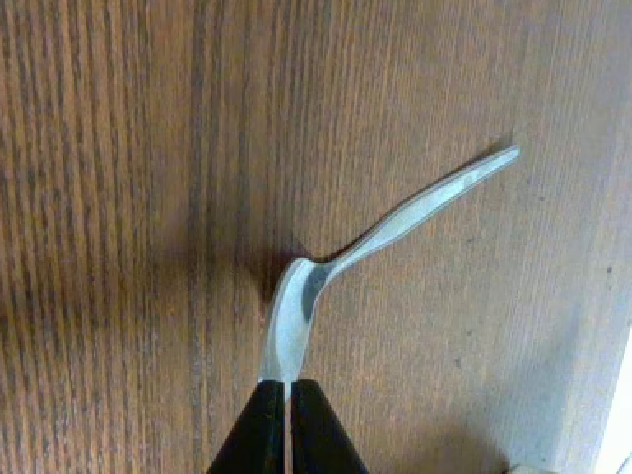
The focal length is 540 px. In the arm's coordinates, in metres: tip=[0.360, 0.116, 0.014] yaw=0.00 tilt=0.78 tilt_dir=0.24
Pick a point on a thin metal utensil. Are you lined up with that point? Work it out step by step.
Thin metal utensil: pixel (308, 275)
Spot straight below the gripper: (200, 349)
Gap right in the image ≈ 0.031 m
Gap up in the image ≈ 0.009 m
Image right, in the arm's axes = (cos(yaw), sin(yaw)) = (cos(0.00), sin(0.00)) = (1.000, 0.000)
Image up, in the arm's axes = (-sin(yaw), cos(yaw)) = (0.000, 1.000)
Move = gap right × image right + gap up × image up = 0.031 × (1.000, 0.000) + 0.009 × (0.000, 1.000) = (0.031, 0.009) m
Goal = tip + move = (0.360, 0.116) + (0.031, 0.009) = (0.391, 0.125) m
Distance to move = √(0.031² + 0.009²) = 0.032 m
Lined up (within 0.02 m)? 0.032 ≥ 0.02, so no
